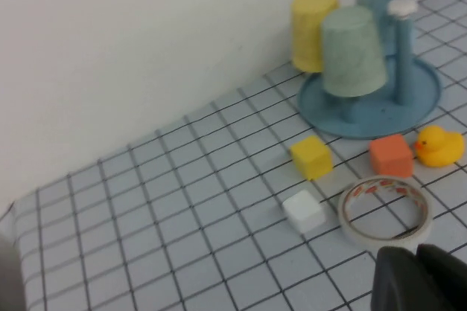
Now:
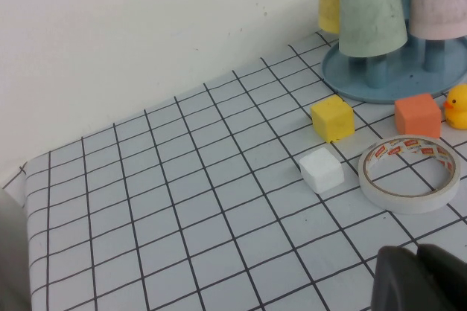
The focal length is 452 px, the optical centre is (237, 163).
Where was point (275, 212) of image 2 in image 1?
[262, 253]
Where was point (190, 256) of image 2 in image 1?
[183, 298]
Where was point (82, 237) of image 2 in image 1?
[76, 280]
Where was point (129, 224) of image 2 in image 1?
[122, 266]
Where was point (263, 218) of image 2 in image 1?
[251, 259]
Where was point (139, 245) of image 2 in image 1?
[133, 288]
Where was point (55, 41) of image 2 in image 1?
[40, 86]
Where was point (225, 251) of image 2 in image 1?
[216, 294]
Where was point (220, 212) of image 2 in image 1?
[210, 253]
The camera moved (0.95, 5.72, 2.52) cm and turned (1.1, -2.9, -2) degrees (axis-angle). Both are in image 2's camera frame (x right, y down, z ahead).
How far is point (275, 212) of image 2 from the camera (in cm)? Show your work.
Same point in image 1: (262, 253)
Lens distortion: small
Corrected for the turn = (262, 253) rotated by (-1.1, 2.9, 2) degrees = (282, 264)
Disparity in y = 264 − 212 = 52 px
Pixels from centre = 264 − 163 = 101 px
Depth = (focal length × move down − pixels from centre × move ahead) / disparity = (452 × 5.72 − 101 × 2.52) / 52 = (2585.44 − 254.52) / 52 = 2330.92 / 52 = 44.8 cm
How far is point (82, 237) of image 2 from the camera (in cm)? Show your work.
Same point in image 1: (76, 280)
Lens distortion: small
Corrected for the turn = (76, 280) rotated by (-1.1, 2.9, 2) degrees = (97, 282)
Disparity in y = 282 − 237 = 45 px
Pixels from centre = 282 − 163 = 119 px
Depth = (focal length × move down − pixels from centre × move ahead) / disparity = (452 × 5.72 − 119 × 2.52) / 45 = (2585.44 − 299.88) / 45 = 2285.56 / 45 = 50.8 cm
